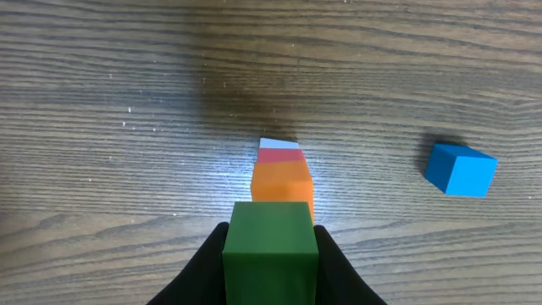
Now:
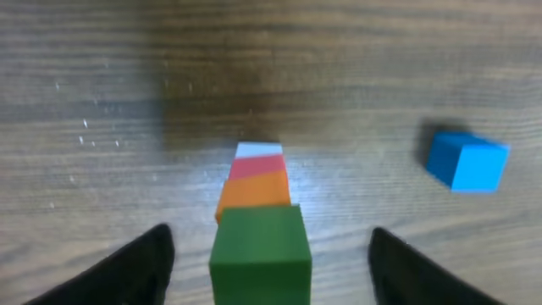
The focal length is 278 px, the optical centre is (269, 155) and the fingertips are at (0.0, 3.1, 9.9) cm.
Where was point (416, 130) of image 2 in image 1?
[417, 141]
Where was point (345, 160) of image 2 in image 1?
[353, 161]
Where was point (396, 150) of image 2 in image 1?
[399, 157]
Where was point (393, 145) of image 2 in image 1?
[396, 152]
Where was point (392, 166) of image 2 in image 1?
[394, 171]
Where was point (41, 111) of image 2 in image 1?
[93, 96]
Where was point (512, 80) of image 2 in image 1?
[504, 103]
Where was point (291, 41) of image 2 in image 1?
[315, 53]
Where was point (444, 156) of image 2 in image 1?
[441, 164]
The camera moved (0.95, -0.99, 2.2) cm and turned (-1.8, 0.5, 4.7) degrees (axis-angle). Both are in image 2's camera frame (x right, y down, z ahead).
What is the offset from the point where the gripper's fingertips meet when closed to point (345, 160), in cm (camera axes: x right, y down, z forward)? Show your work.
In image 1: (353, 161)
Lens distortion: small
Corrected for the turn = (353, 161) rotated by (1.8, -0.5, -4.7) degrees = (350, 145)
Shift in y = 145 - 160 = -15 px
Pixels from centre = 145 - 155 = -10 px
Depth = (focal length * move down - pixels from centre * move ahead) / shift = (278 * (-0.99) - (-10) * 2.2) / (-15) = (-275.22 - (-22)) / (-15) = -253.22 / (-15) = 16.9 cm
Right of the camera = (x - centre x) * depth / focal length = (345 - 269) * 16.9 / 278 = 4.6 cm
Down from the camera = (y - centre y) * depth / focal length = (160 - 155) * 16.9 / 278 = 0.3 cm
From the fingertips = (right, down, depth) - fingertips = (4.6, 0.3, 16.9) - (0.0, 3.1, 9.9) = (4.6, -2.8, 7.0) cm
Between the fingers? no
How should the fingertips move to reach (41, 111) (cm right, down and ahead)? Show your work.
In image 1: (93, 96)
Lens distortion: small
Corrected for the turn = (93, 96) rotated by (1.8, -0.5, -4.7) degrees = (84, 101)
Shift in x = 84 - 41 = 43 px
Pixels from centre = 84 - 269 = -185 px
Depth = (focal length * move right - pixels from centre * move ahead) / shift = (278 * 0.95 - (-185) * 2.2) / 43 = (264.1 - (-407)) / 43 = 671.1 / 43 = 15.6 cm
Right of the camera ~ -13.0 cm
Down from the camera ~ -2.5 cm
From the fingertips = (right, down, depth) - fingertips = (-13.0, -2.5, 15.6) - (0.0, 3.1, 9.9) = (-13.0, -5.6, 5.7) cm
Between the fingers? no
